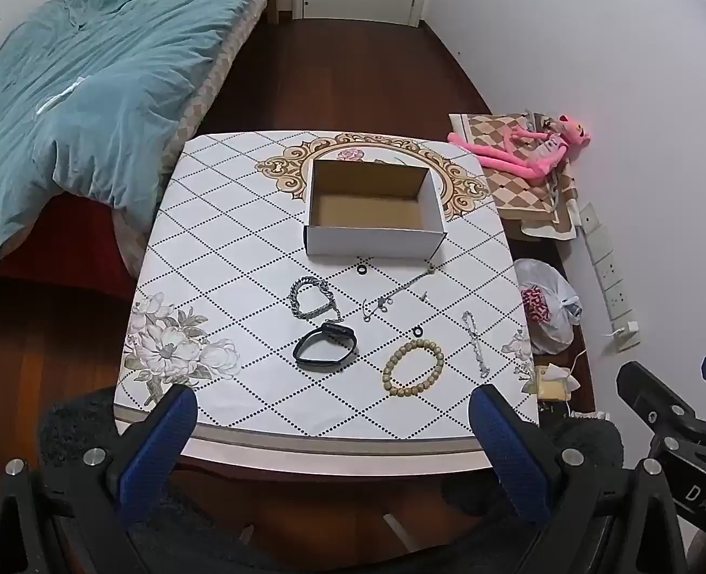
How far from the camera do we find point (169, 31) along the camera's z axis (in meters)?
0.553

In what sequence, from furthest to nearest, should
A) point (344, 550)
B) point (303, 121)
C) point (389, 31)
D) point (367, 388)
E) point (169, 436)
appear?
point (389, 31) > point (303, 121) > point (344, 550) > point (367, 388) > point (169, 436)

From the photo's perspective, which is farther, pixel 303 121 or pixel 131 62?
pixel 303 121

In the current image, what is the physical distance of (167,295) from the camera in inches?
16.26

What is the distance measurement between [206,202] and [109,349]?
671 mm

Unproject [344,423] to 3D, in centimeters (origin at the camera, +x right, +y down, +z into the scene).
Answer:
(-0.8, 16.4, 37.4)

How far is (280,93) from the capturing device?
1368mm

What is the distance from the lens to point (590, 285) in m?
0.849

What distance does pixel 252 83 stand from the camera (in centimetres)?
139.3

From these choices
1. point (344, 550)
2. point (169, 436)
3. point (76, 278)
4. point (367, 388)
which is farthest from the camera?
point (344, 550)

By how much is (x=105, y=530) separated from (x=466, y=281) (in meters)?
0.495

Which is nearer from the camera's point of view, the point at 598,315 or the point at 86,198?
the point at 86,198

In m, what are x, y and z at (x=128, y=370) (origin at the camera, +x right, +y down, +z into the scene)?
(-0.299, 0.113, 0.359)

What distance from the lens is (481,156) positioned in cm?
94.1

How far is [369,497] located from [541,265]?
0.839 m

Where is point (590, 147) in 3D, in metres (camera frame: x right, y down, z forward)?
(0.760, -0.439, 0.778)

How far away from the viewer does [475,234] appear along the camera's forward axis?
1.703ft

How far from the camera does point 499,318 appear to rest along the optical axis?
1.504 feet

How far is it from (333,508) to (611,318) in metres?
0.932

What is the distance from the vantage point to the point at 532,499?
0.065 meters

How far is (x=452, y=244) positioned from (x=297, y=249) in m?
0.240

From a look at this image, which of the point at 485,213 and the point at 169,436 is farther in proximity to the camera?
the point at 485,213

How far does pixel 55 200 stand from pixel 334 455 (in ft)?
2.082
